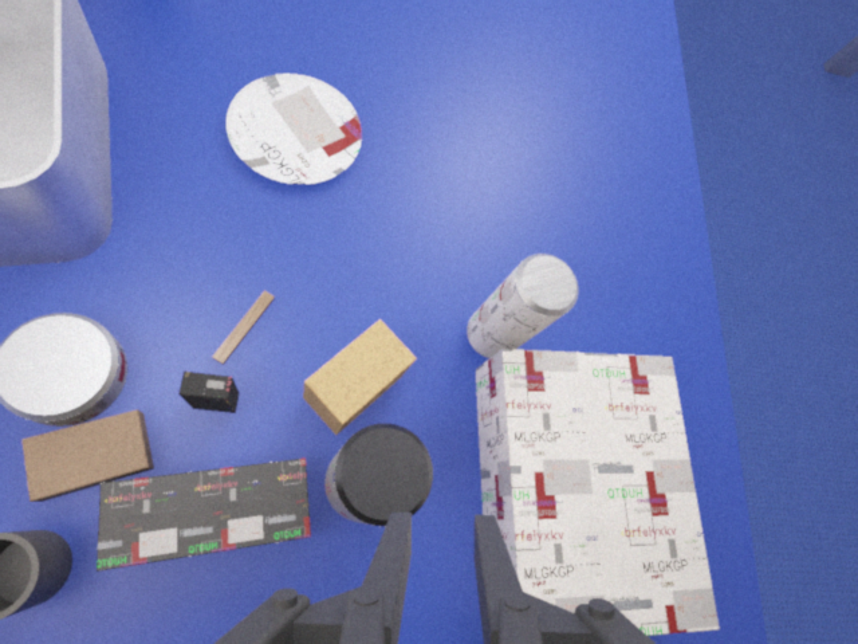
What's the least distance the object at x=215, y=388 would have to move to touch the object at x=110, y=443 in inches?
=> 1.4
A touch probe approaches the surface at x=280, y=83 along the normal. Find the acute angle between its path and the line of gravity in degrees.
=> 23
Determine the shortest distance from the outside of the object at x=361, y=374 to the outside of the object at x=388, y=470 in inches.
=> 0.5
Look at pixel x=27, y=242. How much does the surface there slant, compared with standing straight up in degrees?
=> 0
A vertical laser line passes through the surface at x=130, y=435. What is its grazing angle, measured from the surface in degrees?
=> 90
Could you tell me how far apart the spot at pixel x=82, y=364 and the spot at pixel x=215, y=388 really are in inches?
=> 4.2
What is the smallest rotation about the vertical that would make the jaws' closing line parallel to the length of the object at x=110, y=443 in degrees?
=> 20
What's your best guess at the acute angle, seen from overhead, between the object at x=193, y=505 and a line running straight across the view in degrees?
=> 8
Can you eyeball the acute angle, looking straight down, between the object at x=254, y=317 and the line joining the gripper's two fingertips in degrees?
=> 62
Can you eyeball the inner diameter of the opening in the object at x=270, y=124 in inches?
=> 5.2
